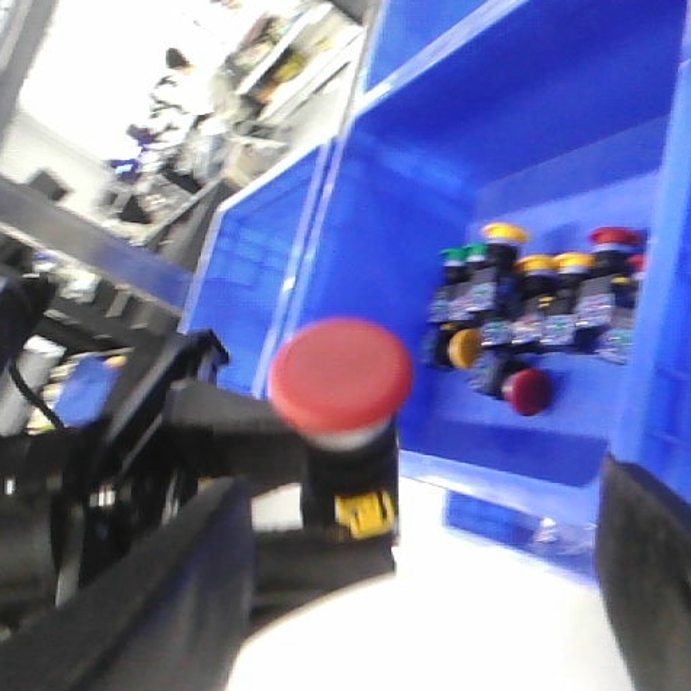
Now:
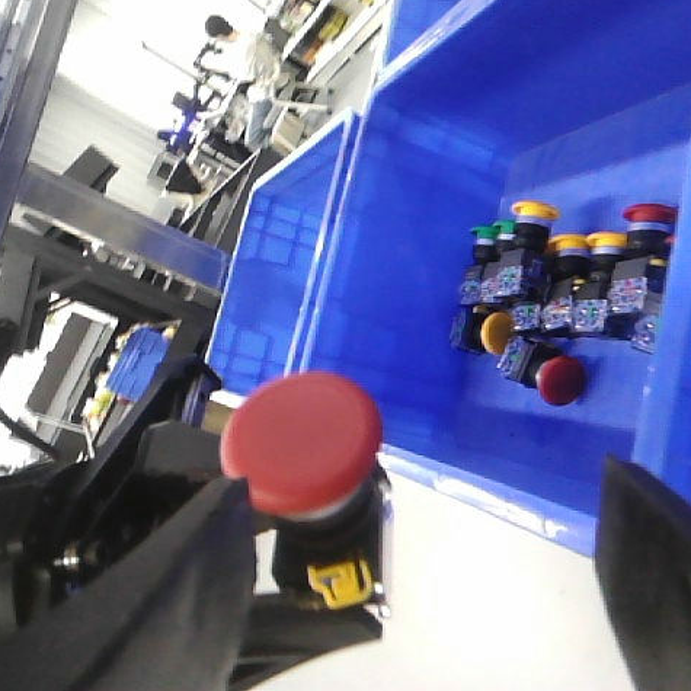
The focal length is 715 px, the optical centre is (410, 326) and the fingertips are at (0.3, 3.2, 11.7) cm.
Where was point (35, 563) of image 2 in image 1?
[72, 503]
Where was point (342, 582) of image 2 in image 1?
[367, 513]
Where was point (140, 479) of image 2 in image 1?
[166, 430]
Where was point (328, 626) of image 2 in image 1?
[349, 558]
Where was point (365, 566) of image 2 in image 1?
[388, 499]
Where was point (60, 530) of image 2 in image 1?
[94, 472]
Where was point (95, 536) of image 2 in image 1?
[129, 475]
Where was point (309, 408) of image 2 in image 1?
[347, 345]
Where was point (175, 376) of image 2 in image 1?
[191, 344]
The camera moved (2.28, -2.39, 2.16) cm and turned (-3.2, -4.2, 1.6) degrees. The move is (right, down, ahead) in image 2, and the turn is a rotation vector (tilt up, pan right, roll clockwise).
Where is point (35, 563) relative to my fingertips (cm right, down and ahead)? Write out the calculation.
Same point in image 1: (72, 503)
Lens distortion: small
Without the rotation = (72, 503) rotated by (3.2, 4.2, -1.6) degrees = (142, 465)
Disparity in x = 142 − 35 = 107 px
Pixels from centre = 142 − 410 = -268 px
Depth = (focal length × move right − pixels from centre × move ahead) / disparity = (715 × 2.28 − (-268) × 2.16) / 107 = (1630.2 − (-578.88)) / 107 = 2209.08 / 107 = 20.6 cm
Right of the camera ≈ -10.6 cm
Down from the camera ≈ 6.8 cm
From the fingertips = (right, down, depth) − fingertips = (-10.6, 6.8, 20.6) − (0.3, 3.2, 11.7) = (-10.9, 3.6, 8.9) cm
Would closing now pinch that exact spot? no
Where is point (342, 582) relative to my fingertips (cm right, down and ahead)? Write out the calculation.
Same point in image 1: (367, 513)
Lens distortion: small
Without the rotation = (367, 513) rotated by (3.2, 4.2, -1.6) degrees = (424, 471)
Disparity in y = 471 − 582 = -111 px
Pixels from centre = 471 − 326 = 145 px
Depth = (focal length × move down − pixels from centre × move ahead) / disparity = (715 × (-2.39) − 145 × 2.16) / (-111) = (-1708.85 − 313.2) / (-111) = -2022.05 / (-111) = 18.2 cm
Right of the camera = (x − centre x) × depth / focal length = (342 − 410) × 18.2 / 715 = -1.7 cm
Down from the camera = (y − centre y) × depth / focal length = (582 − 326) × 18.2 / 715 = 6.5 cm
From the fingertips = (right, down, depth) − fingertips = (-1.7, 6.5, 18.2) − (0.3, 3.2, 11.7) = (-2.0, 3.3, 6.5) cm
Would closing now pinch that exact spot? no
